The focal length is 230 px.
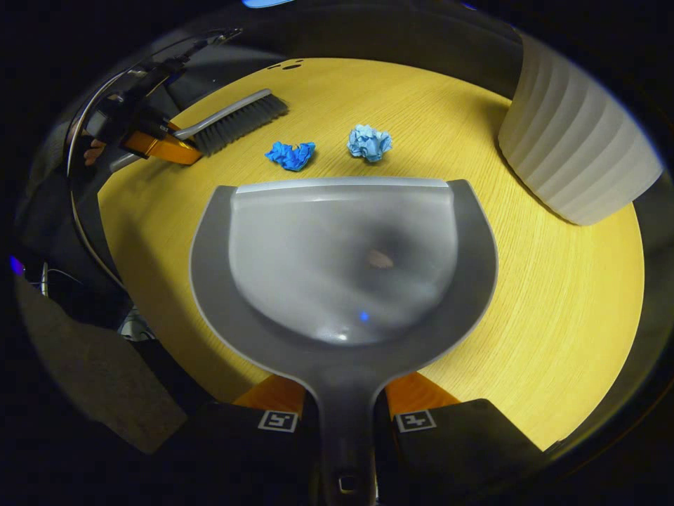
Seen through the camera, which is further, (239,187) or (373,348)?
(239,187)

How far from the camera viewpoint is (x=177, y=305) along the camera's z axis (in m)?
0.18

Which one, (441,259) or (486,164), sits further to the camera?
(486,164)

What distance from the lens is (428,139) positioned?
0.726 ft

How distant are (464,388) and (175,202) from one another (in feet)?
1.28

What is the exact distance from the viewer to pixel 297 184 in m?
0.17

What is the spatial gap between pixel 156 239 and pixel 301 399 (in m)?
0.27

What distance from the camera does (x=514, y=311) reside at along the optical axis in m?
0.14

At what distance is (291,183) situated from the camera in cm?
17.2

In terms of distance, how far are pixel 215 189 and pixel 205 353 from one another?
0.17 metres

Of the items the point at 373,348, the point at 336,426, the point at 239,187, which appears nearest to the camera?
the point at 336,426

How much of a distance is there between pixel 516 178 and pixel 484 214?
0.14m

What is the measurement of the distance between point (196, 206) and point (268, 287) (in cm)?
16.2

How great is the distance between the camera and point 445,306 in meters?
0.14

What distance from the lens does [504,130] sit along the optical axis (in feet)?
0.56

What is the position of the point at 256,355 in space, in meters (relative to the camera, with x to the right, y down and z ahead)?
(-0.046, 0.066, 0.110)

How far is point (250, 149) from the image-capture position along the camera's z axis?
24.9cm

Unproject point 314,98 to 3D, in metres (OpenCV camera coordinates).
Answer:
(-0.040, -0.293, 0.289)

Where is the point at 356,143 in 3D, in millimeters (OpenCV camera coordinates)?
(19, -125, 201)

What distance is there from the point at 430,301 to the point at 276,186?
156 millimetres

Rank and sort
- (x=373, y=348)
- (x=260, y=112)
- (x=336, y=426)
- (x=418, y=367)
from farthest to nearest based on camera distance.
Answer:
(x=260, y=112) → (x=373, y=348) → (x=418, y=367) → (x=336, y=426)

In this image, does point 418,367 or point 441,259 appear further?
point 441,259

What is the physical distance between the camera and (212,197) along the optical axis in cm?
15.4
